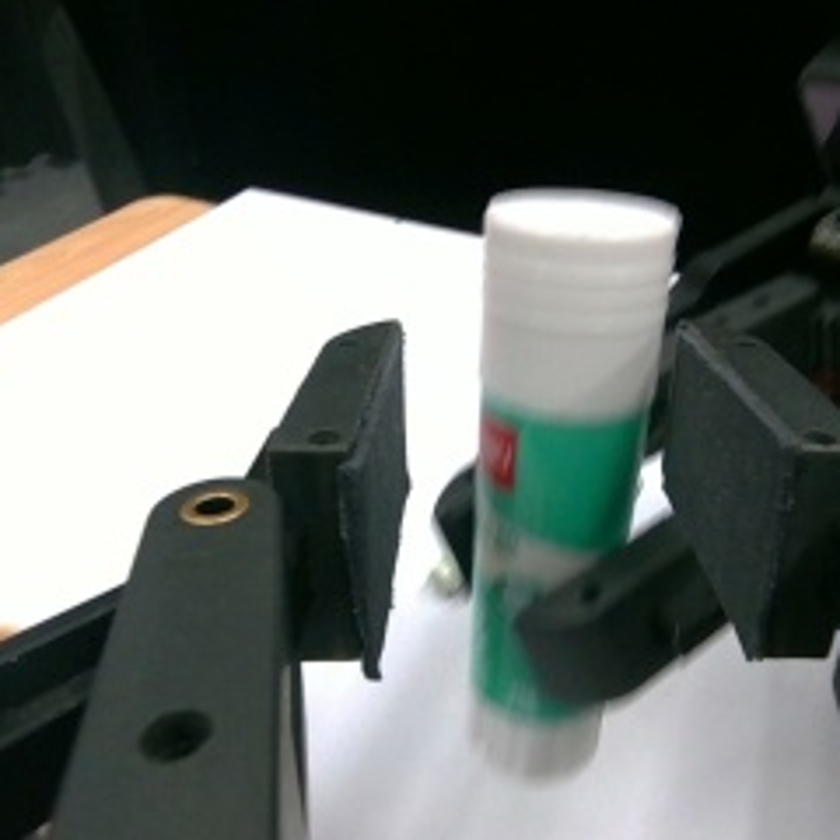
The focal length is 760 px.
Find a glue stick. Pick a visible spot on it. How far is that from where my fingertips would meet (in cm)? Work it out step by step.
Where the fingertips would meet: at (519, 387), depth ~ 10.8 cm
Glue stick: at (582, 243), depth ~ 9.2 cm
Forward = object depth - fingertip depth = 9.2 - 10.8 = -1.6 cm
Right of the fingertips ~ 0.7 cm
Down from the fingertips ~ -1.7 cm
Total distance = sqrt(forward**2 + right**2 + down**2) = sqrt((-1.6)**2 + 0.7**2 + (-1.7)**2) = 2.4 cm
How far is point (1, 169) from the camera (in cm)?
217.1
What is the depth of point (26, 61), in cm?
213.7
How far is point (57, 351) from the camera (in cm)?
39.1
